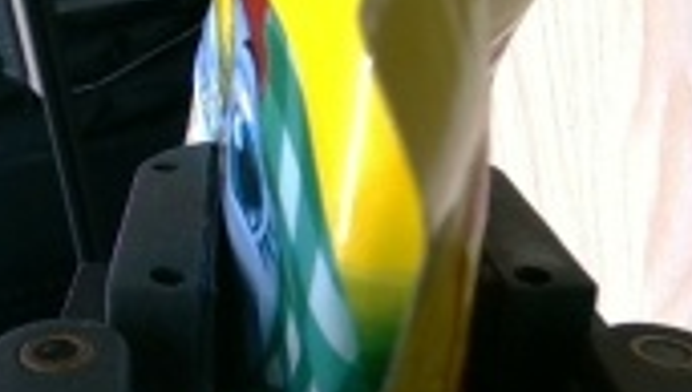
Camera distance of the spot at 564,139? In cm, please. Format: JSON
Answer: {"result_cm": 33}
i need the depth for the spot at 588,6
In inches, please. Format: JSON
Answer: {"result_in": 12}
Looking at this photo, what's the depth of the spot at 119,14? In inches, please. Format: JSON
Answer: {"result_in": 74}
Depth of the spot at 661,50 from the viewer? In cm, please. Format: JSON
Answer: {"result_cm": 28}
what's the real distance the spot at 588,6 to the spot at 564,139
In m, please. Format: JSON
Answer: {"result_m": 0.05}
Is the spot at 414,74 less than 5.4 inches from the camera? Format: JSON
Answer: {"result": true}
